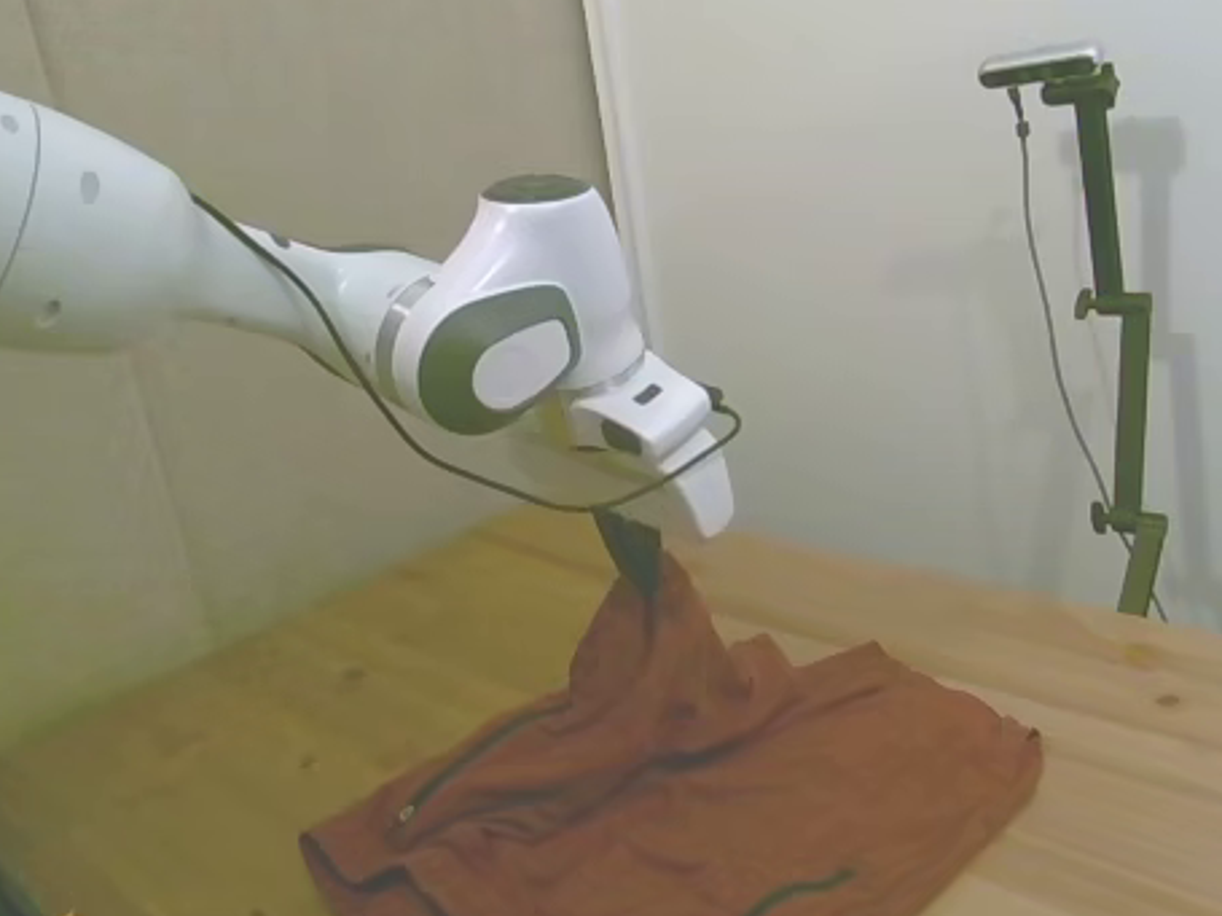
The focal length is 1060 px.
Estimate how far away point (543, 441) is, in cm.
80.2
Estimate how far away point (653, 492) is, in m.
0.739
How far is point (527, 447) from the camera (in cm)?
81.6
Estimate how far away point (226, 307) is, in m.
0.620
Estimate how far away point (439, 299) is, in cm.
62.1
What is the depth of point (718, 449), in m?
0.725
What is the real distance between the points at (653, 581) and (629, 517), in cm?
7.9
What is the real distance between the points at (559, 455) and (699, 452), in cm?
13.2
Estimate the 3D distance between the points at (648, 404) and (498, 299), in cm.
13.3
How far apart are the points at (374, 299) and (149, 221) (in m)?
0.189
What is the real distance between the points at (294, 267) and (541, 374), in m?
0.166
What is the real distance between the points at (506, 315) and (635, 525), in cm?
23.3
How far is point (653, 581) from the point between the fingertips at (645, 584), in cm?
1.1
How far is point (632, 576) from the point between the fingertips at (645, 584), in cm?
2.0
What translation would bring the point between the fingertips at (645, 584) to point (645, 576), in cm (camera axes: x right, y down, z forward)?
0.1, -1.1, -2.2
